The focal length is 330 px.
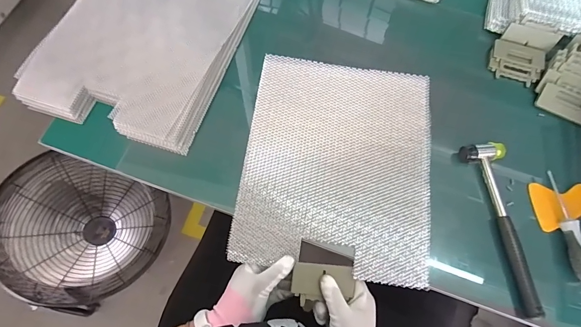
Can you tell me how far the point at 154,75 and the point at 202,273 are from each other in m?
0.392

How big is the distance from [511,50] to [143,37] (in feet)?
2.028

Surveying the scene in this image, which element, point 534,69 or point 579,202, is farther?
point 534,69

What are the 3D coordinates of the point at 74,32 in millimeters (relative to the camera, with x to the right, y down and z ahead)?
(-348, -211, 529)

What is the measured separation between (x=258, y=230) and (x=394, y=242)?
0.631ft

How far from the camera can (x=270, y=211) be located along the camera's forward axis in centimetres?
46.5

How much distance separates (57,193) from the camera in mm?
836

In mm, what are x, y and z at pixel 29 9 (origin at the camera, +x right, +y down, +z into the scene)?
(-1132, -668, 1424)

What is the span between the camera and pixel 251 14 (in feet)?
1.925

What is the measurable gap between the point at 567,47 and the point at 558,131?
0.138 meters

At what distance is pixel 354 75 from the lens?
1.770 ft

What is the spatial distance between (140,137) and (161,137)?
0.110 feet

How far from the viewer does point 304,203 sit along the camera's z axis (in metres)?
0.472

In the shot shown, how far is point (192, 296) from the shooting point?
0.647 m

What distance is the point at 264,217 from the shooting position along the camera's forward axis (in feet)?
1.520

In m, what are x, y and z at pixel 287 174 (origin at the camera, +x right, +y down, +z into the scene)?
(-0.004, 0.016, 0.482)

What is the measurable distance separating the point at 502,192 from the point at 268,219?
0.356 m

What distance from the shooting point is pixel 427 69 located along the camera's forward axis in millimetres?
705

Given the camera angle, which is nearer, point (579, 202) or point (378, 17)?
point (579, 202)

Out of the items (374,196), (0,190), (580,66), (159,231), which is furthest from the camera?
(159,231)

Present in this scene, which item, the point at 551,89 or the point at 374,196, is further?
the point at 551,89

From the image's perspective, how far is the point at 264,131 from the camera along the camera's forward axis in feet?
1.636

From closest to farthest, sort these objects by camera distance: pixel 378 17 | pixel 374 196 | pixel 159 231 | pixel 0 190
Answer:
pixel 374 196
pixel 0 190
pixel 159 231
pixel 378 17
